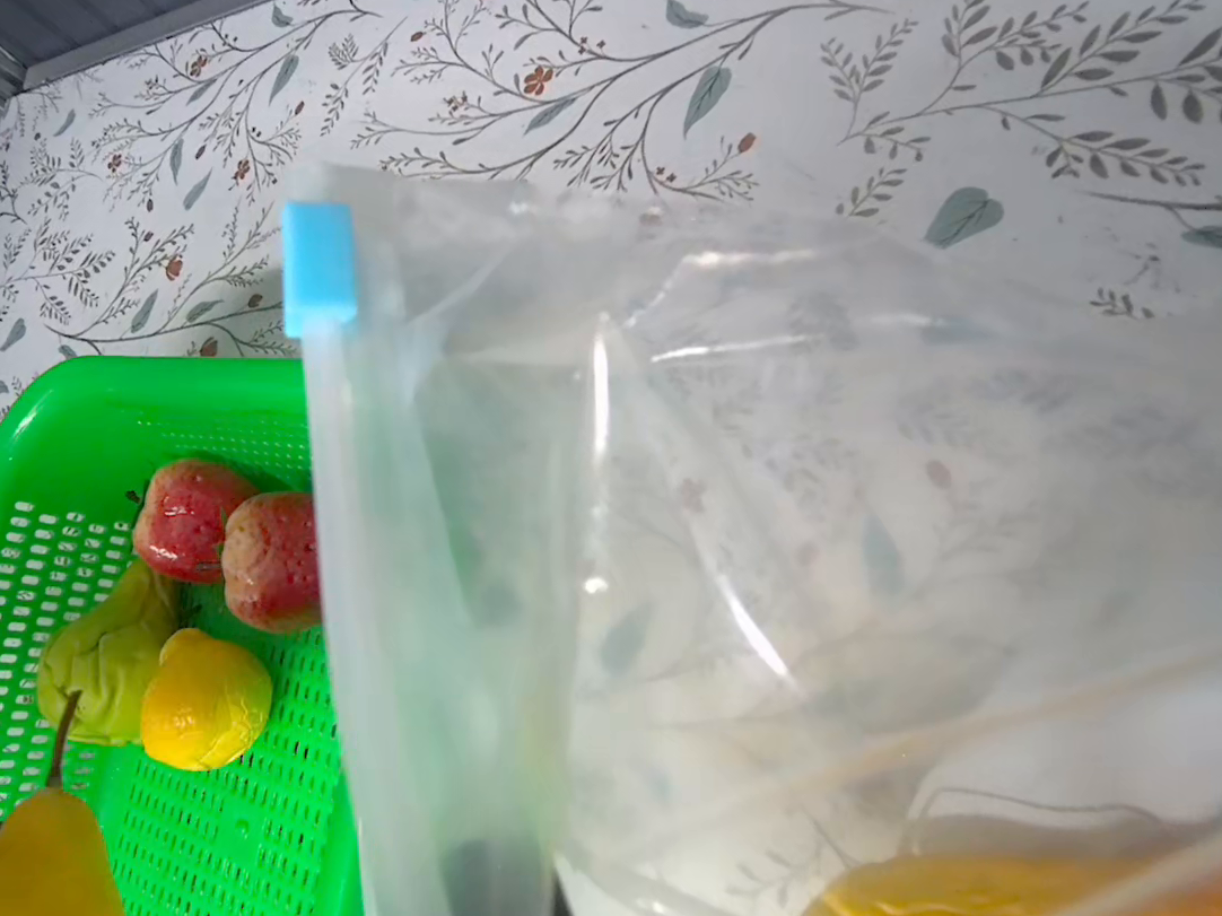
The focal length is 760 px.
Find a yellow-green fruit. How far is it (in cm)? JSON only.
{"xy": [210, 697], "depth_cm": 32.9}
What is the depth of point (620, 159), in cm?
35.0
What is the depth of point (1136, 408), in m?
0.237
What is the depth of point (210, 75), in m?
0.525
